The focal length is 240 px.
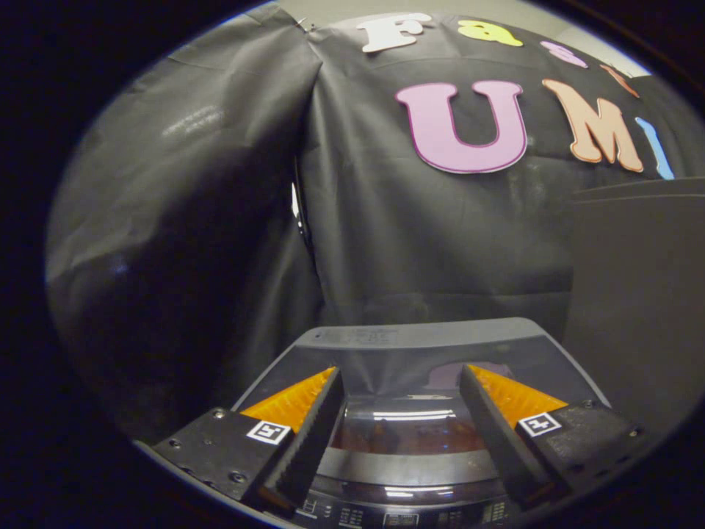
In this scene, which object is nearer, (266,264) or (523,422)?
(523,422)

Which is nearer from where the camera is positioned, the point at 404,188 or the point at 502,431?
the point at 502,431

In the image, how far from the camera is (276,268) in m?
0.429

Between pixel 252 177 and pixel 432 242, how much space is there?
354 mm

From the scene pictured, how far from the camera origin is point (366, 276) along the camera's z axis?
49.0 cm

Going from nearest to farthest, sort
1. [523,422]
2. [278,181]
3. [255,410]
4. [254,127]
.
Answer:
1. [523,422]
2. [255,410]
3. [254,127]
4. [278,181]

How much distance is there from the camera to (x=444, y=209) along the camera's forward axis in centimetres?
42.7

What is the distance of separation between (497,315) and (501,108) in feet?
1.724

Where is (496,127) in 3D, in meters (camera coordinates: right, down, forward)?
(0.273, -0.337, 0.355)

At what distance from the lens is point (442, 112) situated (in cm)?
38.9

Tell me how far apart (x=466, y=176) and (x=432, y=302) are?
302mm

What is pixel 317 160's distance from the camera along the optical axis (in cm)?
45.5

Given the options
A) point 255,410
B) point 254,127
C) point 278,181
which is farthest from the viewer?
point 278,181

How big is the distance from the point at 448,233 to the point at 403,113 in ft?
1.075

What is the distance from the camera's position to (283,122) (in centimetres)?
37.1

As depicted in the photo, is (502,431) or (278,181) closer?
(502,431)

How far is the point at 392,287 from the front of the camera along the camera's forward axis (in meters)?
0.485

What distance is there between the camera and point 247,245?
14.28 inches

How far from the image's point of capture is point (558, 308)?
1.189ft

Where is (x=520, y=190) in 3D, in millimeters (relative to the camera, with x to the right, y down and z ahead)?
(316, -174, 365)

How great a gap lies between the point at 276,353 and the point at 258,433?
0.357 m

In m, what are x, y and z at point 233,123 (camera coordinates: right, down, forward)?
(-0.196, -0.240, 0.270)

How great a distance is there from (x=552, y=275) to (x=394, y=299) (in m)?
0.344
